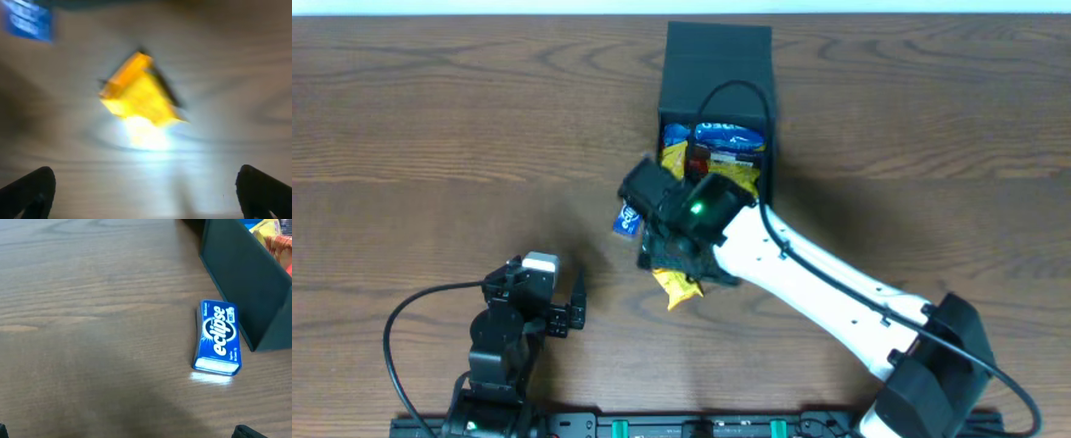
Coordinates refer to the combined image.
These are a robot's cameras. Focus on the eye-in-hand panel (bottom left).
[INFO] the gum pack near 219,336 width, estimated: 3.6 cm
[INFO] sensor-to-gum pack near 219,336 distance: 22.2 cm
